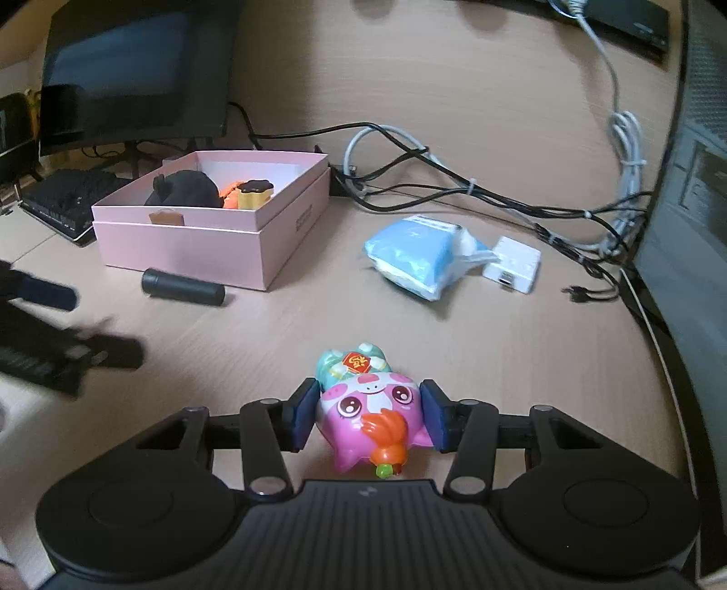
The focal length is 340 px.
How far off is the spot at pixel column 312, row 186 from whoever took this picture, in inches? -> 12.8
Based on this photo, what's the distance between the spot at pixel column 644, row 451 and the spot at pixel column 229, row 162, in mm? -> 520
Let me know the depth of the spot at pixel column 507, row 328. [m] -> 0.250
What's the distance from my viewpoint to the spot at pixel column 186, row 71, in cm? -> 32.0
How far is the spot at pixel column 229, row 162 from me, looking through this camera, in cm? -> 38.5
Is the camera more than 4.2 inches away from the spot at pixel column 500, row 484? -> Yes
